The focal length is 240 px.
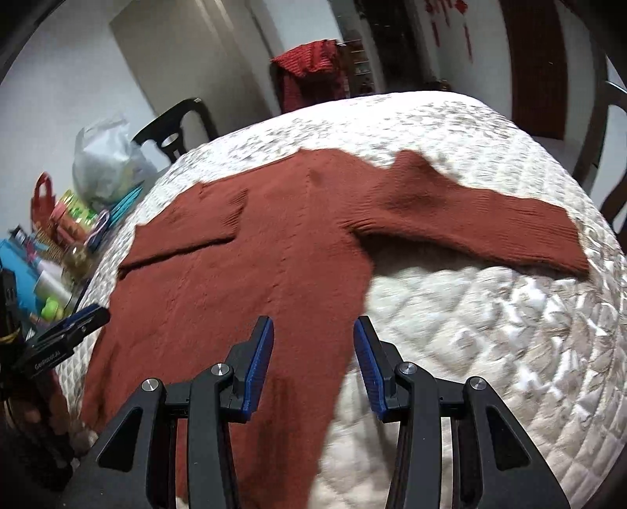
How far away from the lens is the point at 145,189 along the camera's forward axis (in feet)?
1.971

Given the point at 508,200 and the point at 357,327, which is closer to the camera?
the point at 357,327

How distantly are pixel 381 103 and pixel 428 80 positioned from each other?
323.3 cm

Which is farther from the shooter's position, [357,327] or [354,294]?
[354,294]

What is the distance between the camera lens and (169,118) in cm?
67.0

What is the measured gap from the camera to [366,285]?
15.7 centimetres

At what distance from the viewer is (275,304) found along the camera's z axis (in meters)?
0.167

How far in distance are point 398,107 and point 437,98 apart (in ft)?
0.369

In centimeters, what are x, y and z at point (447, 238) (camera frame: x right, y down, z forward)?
(9.2, -1.6, 14.4)

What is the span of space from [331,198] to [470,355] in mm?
173

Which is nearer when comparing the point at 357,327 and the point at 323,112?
the point at 357,327

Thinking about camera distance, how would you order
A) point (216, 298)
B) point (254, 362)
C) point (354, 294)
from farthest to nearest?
point (216, 298)
point (354, 294)
point (254, 362)

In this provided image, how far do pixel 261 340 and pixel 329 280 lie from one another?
79mm

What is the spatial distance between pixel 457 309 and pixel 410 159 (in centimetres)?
12.2

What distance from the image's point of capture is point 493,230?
146mm

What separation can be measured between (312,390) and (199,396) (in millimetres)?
78

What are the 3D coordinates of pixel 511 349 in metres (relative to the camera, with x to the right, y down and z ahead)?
(0.119, 0.052, 0.100)

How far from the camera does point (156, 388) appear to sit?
61mm

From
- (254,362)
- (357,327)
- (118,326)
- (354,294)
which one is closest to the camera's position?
(254,362)

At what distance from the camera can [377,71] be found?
2.254 m

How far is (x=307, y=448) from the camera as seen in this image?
102mm

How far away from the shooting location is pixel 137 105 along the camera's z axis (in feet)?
2.670

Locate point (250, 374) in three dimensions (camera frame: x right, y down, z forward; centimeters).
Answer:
(-2.1, 3.9, 7.6)
